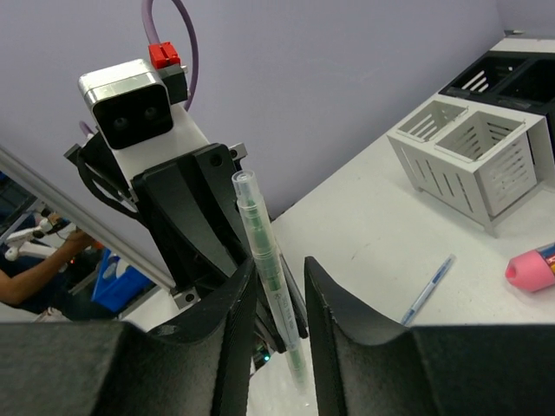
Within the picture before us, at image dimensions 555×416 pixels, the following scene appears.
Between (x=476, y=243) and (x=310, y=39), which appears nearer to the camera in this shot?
(x=476, y=243)

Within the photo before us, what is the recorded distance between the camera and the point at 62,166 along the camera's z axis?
2.280 feet

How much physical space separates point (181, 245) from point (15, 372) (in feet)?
0.57

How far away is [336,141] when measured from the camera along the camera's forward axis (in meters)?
0.83

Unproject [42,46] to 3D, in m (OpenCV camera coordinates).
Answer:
(-0.430, -0.297, 0.600)

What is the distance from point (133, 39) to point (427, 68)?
0.65 m

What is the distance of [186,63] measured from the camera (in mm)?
671

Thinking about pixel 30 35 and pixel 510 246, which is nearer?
pixel 510 246

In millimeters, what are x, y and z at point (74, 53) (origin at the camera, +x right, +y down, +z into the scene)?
(-384, -293, 616)

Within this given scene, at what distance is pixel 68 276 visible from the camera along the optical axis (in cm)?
142.4

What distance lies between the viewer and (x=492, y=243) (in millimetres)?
466

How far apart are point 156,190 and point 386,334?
0.572ft

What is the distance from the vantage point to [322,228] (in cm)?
70.5

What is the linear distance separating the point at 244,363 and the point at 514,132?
441mm

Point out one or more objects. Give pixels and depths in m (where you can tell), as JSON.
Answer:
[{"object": "blue pen", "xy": [429, 290], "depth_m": 0.473}, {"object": "white box", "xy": [468, 156]}]

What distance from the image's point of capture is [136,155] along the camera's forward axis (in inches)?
8.24

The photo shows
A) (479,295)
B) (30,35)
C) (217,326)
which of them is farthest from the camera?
(30,35)

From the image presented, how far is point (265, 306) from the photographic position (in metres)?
0.17
